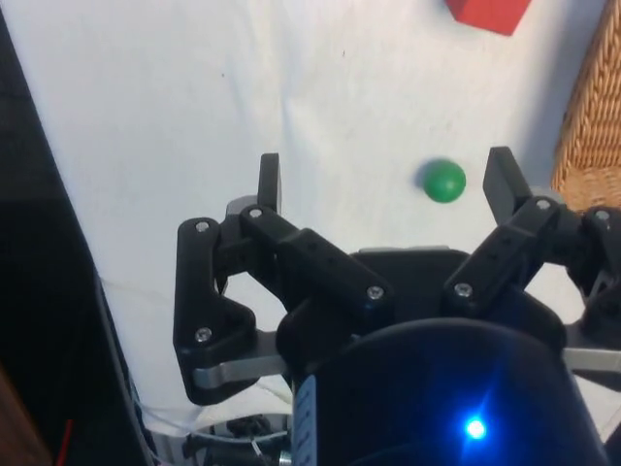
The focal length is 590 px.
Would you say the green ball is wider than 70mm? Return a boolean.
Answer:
false
